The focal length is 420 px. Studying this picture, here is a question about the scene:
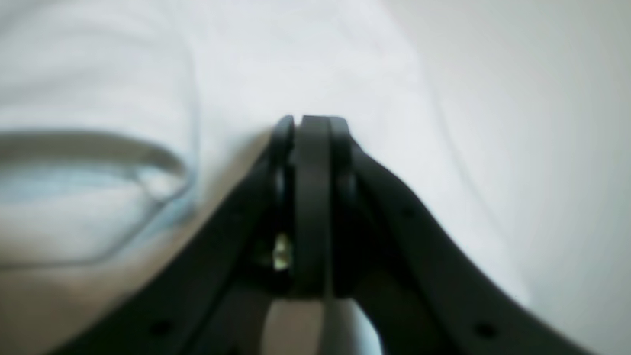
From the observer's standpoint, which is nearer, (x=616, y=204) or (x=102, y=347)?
(x=102, y=347)

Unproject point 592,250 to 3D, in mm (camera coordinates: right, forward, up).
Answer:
(113, 167, -29)

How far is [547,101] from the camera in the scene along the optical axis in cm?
16.8

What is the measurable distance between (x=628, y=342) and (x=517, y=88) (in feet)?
0.371

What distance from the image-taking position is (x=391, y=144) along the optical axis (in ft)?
0.501

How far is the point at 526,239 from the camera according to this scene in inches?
6.40

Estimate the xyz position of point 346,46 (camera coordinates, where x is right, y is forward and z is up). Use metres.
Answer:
(0.012, 0.153, 0.048)

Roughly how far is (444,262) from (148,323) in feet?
0.152

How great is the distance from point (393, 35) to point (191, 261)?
12.0 cm

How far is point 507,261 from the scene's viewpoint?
16.0 centimetres

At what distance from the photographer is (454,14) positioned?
0.164 metres

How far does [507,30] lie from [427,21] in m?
0.034

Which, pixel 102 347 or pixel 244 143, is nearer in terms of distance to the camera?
pixel 102 347

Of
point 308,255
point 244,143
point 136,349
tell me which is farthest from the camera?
point 244,143

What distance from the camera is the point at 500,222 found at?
161 mm

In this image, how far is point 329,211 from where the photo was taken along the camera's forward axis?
9.2 centimetres

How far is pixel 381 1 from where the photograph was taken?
0.158 m

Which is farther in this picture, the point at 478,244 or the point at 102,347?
the point at 478,244

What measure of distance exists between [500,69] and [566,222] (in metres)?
0.067

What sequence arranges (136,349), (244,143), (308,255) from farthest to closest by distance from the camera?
(244,143)
(308,255)
(136,349)

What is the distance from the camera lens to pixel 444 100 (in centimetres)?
16.0

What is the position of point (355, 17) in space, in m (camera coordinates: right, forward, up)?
(0.015, 0.154, 0.059)

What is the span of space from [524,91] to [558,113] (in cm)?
1.7
